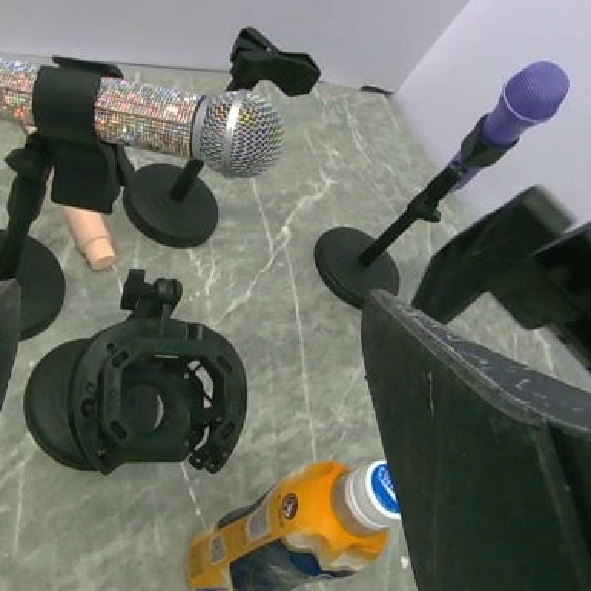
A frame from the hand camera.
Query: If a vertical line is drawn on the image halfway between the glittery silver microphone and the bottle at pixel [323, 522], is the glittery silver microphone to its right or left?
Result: Left
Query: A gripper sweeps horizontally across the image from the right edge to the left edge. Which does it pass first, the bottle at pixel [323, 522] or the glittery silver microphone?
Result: The bottle
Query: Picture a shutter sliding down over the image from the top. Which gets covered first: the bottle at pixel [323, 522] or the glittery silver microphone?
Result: The glittery silver microphone
